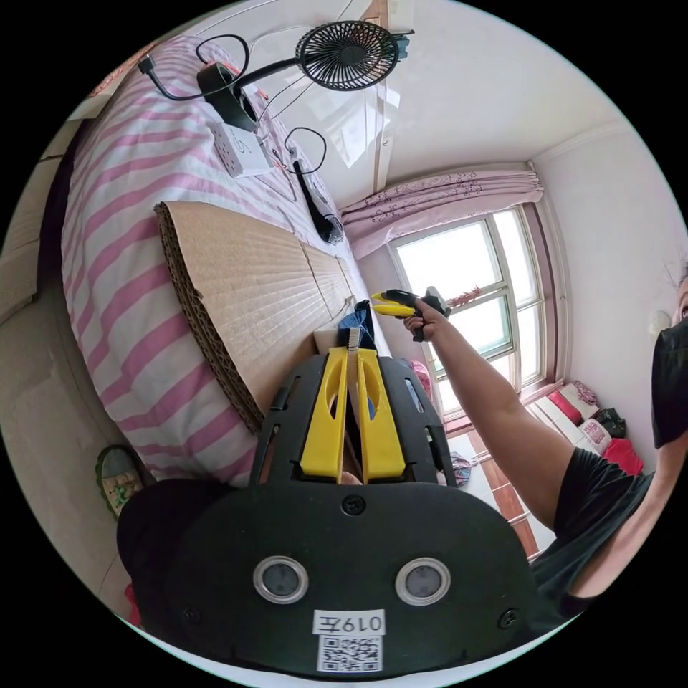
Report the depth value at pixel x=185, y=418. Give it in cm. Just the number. 22.5
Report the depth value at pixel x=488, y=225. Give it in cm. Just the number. 349.8
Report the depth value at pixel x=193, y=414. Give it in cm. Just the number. 23.4
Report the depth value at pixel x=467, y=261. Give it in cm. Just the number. 397.6
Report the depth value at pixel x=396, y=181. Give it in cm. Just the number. 312.7
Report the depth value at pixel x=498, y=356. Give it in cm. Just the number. 456.2
